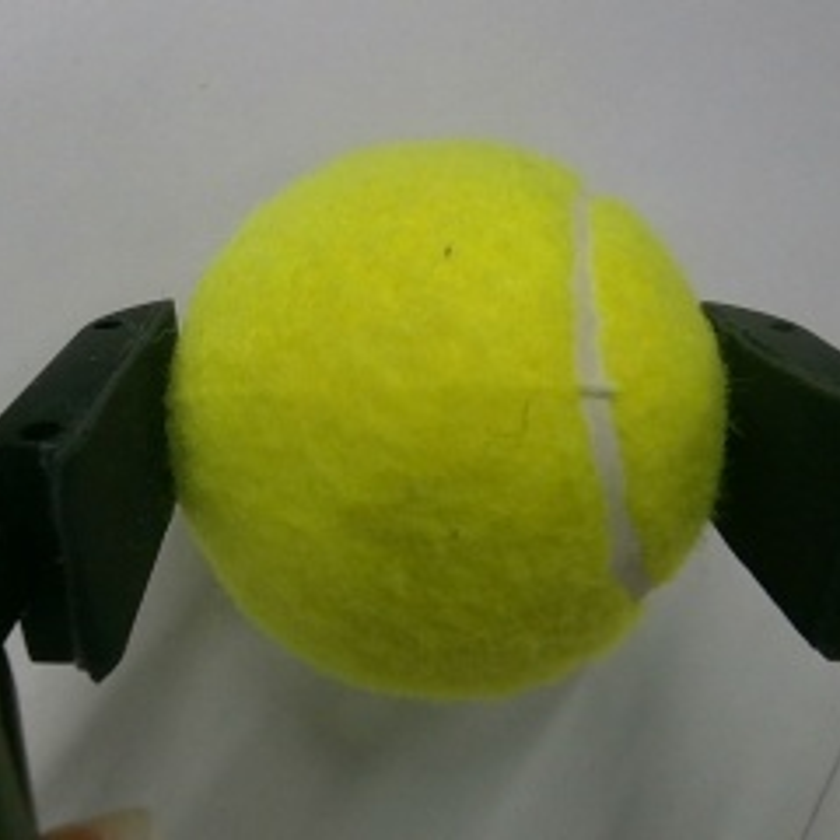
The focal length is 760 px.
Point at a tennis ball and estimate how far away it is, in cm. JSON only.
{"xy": [446, 421], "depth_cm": 5.9}
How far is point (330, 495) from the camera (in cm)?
6.2
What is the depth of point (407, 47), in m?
0.16
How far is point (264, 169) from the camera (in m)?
0.14
